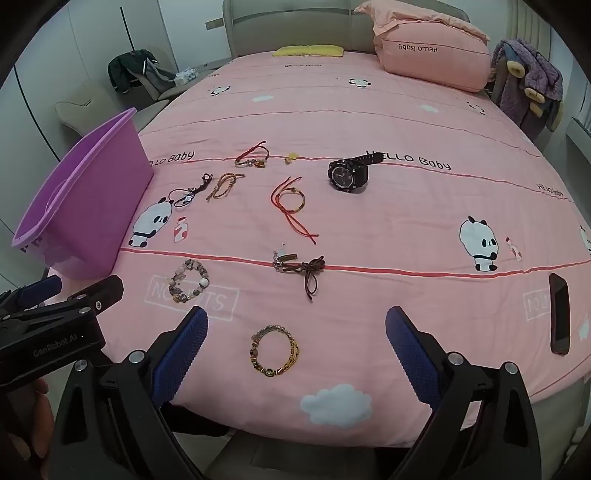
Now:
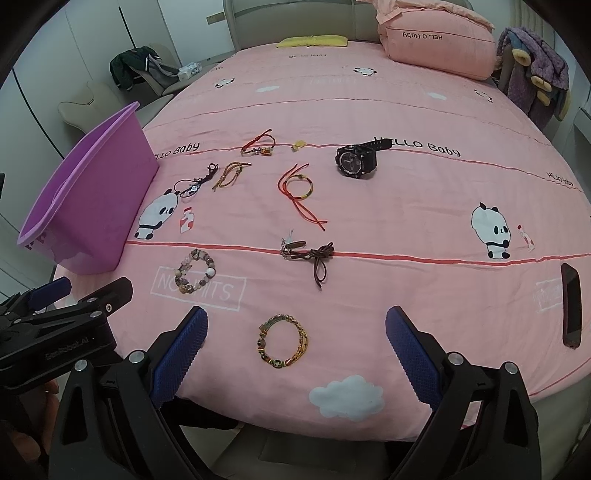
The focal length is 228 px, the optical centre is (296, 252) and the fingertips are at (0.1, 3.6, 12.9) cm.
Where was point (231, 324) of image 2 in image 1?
[224, 333]
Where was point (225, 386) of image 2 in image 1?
[218, 393]
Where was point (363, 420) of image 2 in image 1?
[352, 427]
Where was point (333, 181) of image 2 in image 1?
[325, 195]
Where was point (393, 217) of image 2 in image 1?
[382, 231]
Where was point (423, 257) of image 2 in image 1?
[412, 270]
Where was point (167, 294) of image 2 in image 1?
[161, 302]
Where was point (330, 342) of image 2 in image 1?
[320, 352]
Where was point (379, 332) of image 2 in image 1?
[368, 342]
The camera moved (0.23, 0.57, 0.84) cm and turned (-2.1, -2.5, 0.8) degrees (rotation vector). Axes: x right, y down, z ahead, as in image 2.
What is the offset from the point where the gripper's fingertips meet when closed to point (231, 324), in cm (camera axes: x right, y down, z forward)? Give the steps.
In image 1: (224, 333)
Lens distortion: small
Corrected for the turn = (224, 333) rotated by (2.1, 2.5, -0.8) degrees = (237, 324)
Disparity in x = 237 - 231 = 6 px, too small to triangulate
Estimated depth ≈ 25.3 cm
Right of the camera ≈ -7.7 cm
Down from the camera ≈ 8.5 cm
Offset = (right, down, depth) - fingertips = (-7.7, 8.5, 25.3) - (0.1, 3.6, 12.9) = (-7.8, 4.9, 12.4) cm
If I closed now, would that point be between the fingertips? no
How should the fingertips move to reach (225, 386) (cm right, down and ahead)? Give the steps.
In image 1: (218, 393)
Lens distortion: too large to triangulate
Estimated depth ≈ 22.2 cm
Right of the camera ≈ -8.3 cm
Down from the camera ≈ 15.6 cm
Offset = (right, down, depth) - fingertips = (-8.3, 15.6, 22.2) - (0.1, 3.6, 12.9) = (-8.4, 12.0, 9.3) cm
If I closed now, would that point be between the fingertips? no
